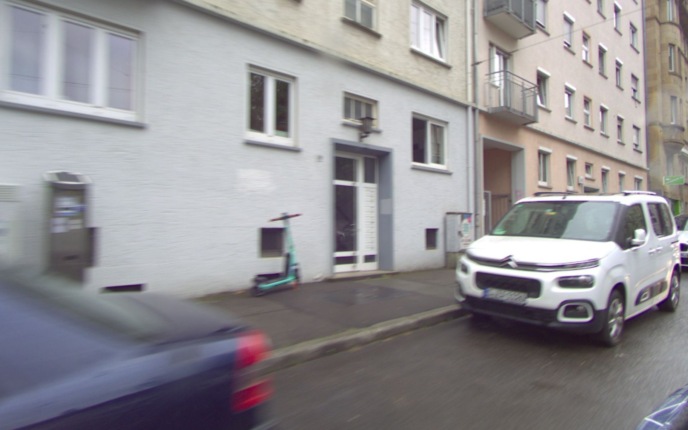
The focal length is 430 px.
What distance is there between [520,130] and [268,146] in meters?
9.89

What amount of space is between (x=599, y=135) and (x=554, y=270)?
17574 millimetres

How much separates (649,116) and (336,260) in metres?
24.4

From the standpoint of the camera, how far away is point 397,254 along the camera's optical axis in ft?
32.0

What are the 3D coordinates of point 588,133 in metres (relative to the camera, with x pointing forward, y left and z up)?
(18.51, -10.13, 3.26)

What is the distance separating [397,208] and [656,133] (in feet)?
86.3

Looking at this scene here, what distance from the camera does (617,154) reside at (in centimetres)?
2085

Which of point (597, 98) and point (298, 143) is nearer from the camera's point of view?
point (298, 143)

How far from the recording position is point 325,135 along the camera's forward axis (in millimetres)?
8276

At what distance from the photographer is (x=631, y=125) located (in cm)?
2315

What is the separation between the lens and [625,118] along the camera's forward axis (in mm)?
22614

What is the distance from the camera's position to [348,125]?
28.6ft

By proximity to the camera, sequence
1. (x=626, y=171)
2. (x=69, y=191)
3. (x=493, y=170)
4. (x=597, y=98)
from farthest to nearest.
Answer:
(x=626, y=171), (x=597, y=98), (x=493, y=170), (x=69, y=191)

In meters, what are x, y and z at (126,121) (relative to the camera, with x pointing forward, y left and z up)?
(5.62, 2.96, 1.23)

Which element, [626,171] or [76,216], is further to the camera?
[626,171]

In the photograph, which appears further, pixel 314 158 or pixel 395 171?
pixel 395 171

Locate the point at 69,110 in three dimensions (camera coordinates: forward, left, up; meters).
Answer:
(5.14, 3.45, 1.26)

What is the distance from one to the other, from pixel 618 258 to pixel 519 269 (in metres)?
1.09

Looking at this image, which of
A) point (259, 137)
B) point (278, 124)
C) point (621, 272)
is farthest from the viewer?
point (278, 124)

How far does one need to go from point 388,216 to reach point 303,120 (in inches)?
116

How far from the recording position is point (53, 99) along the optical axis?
5.13 meters

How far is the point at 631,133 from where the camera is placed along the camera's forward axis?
2312 centimetres

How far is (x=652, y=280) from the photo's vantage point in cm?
589
